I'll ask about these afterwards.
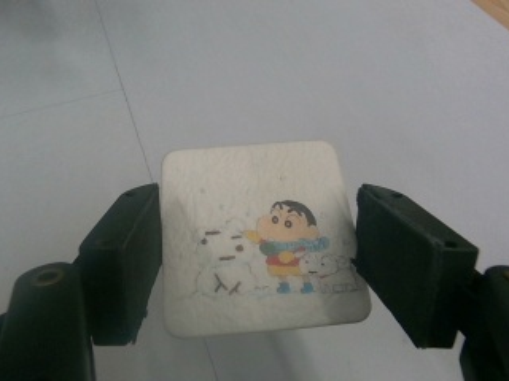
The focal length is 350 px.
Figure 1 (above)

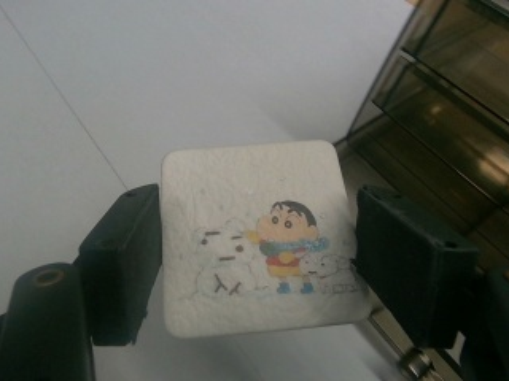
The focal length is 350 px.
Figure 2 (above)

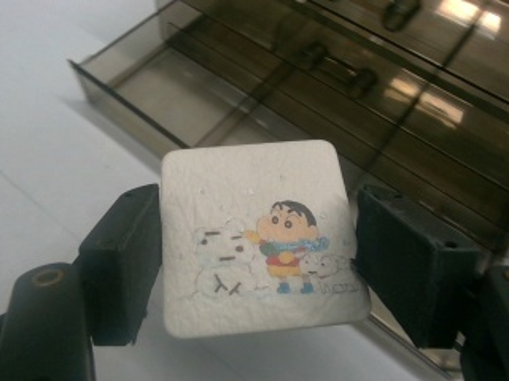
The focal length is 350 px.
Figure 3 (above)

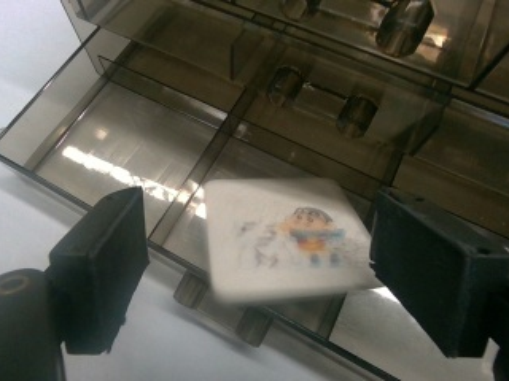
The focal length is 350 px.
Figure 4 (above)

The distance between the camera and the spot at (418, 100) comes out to 10.4cm.
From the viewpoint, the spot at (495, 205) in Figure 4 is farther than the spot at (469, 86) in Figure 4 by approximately 6.2cm.
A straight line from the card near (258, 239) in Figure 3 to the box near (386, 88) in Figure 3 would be 10.2cm long.
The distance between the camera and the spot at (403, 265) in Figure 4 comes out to 8.6cm.
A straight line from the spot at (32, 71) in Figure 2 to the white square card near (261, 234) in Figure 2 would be 22.8cm long.
